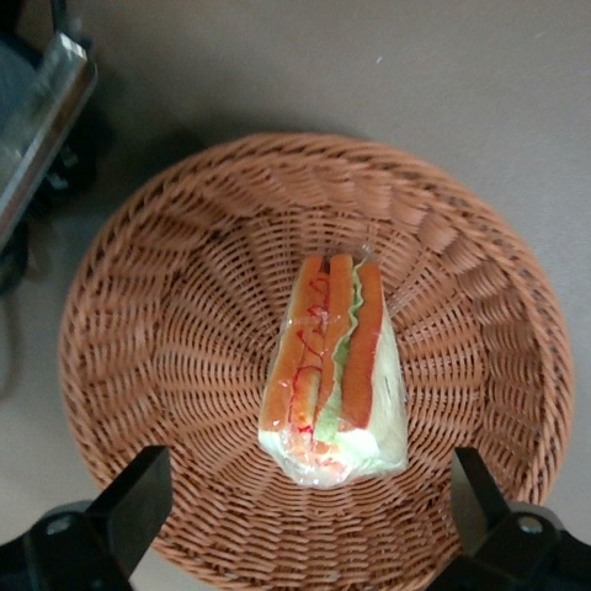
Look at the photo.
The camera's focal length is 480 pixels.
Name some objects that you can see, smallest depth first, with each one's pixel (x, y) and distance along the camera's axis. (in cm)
1. wrapped hot dog sandwich: [333, 410]; 18.9 cm
2. brown wicker basket: [174, 312]; 30.8 cm

